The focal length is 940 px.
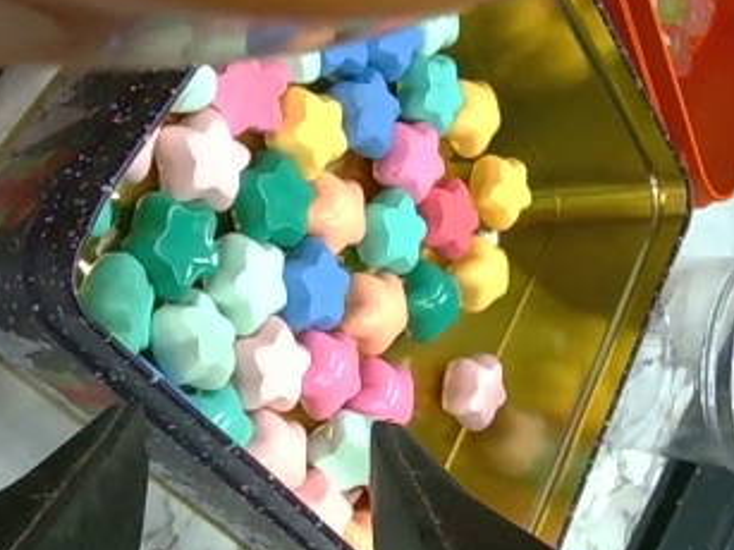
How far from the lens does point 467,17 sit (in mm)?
295

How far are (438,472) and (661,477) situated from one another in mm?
355

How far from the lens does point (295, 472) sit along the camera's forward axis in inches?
9.24

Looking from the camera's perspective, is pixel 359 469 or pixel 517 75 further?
pixel 517 75

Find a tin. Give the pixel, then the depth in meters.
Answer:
(13, 254), 0.157 meters

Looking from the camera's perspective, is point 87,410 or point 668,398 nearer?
point 87,410

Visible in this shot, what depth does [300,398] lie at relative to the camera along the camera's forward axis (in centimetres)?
24.5

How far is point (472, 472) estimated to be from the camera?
293mm

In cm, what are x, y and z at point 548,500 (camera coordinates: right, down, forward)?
(5.2, 6.5, 27.0)

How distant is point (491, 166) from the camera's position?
29.5cm

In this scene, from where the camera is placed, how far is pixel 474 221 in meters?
0.284

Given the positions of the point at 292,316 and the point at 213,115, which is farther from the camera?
the point at 292,316

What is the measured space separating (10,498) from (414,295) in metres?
0.180

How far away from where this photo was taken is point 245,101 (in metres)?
0.220

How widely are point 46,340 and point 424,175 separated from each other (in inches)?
5.28

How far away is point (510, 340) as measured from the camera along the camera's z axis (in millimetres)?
320

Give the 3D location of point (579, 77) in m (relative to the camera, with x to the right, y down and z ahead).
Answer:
(0.064, -0.060, 0.295)

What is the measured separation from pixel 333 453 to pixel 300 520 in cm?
5.4
